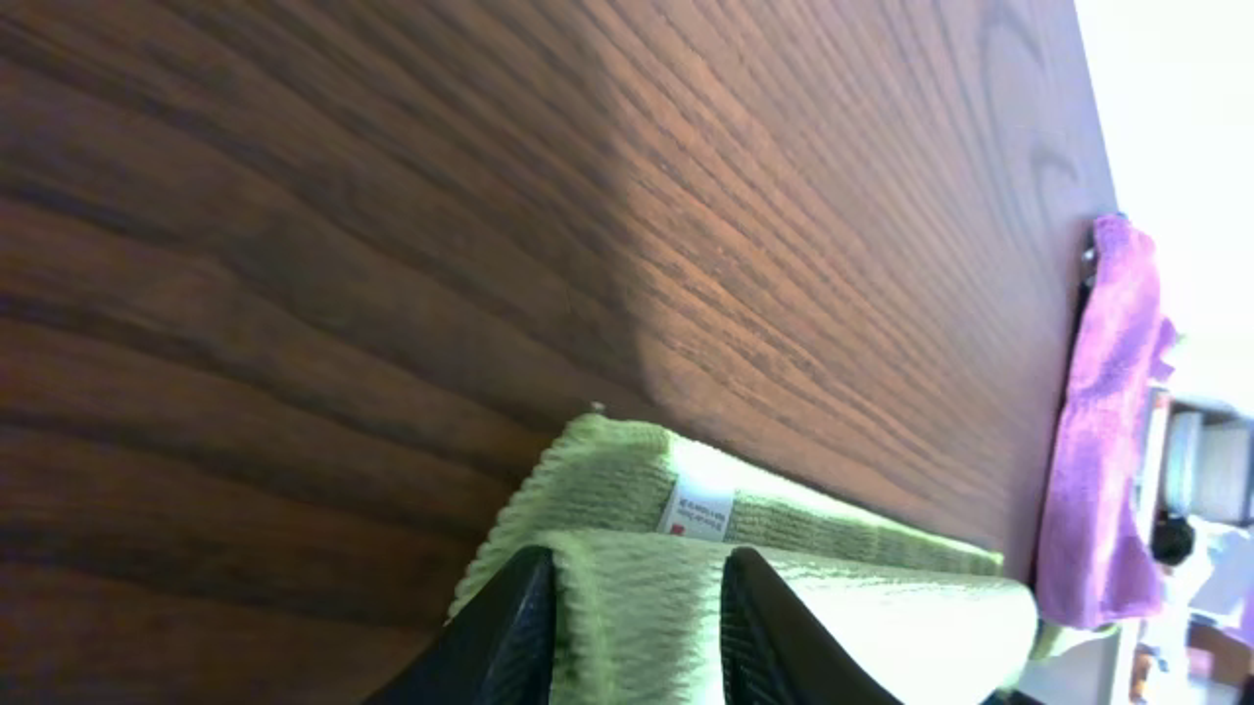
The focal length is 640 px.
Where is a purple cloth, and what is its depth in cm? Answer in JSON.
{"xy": [1117, 588], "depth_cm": 54.3}
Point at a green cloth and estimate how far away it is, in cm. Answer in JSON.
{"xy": [633, 625], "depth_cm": 8.9}
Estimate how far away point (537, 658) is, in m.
0.081
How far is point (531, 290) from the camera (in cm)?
9.9
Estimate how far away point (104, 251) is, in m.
0.061
